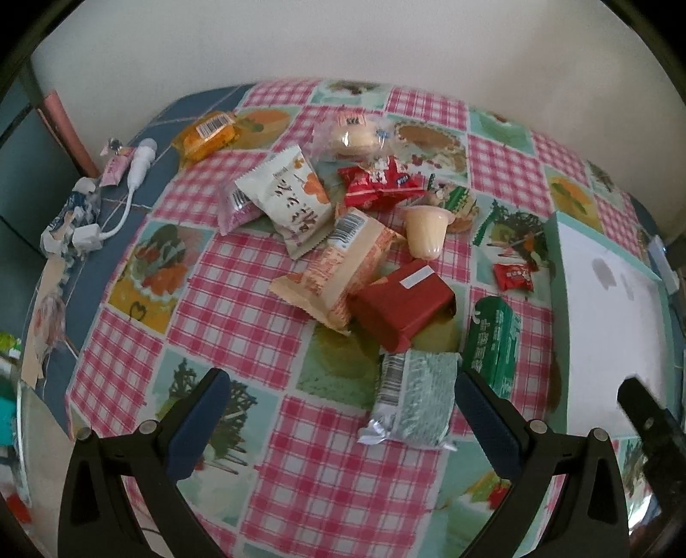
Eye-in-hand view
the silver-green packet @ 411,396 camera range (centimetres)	14.7
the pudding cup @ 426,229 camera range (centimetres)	19.2
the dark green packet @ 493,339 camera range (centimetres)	14.7
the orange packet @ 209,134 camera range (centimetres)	26.4
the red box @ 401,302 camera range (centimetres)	16.3
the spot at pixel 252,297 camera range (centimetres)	20.7
